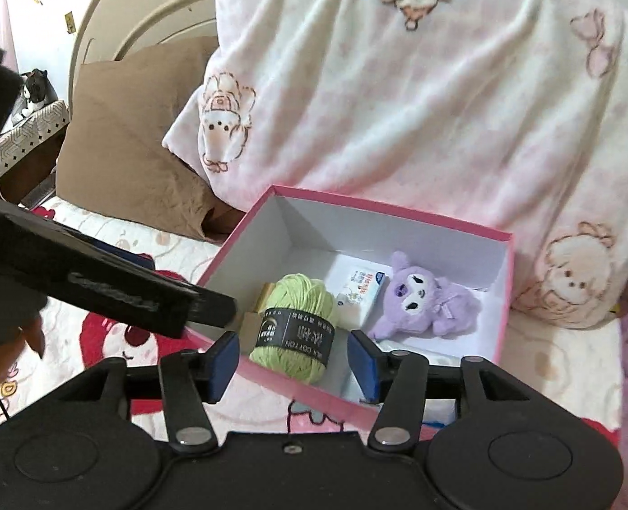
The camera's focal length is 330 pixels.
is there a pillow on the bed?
yes, there is
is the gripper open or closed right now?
the gripper is open.
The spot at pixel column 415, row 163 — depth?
34.2 cm
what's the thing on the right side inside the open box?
a purple plush toy
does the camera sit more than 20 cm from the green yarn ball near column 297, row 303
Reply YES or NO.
YES
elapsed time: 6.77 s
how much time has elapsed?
6.77 s
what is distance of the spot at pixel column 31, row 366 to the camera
36.5 cm
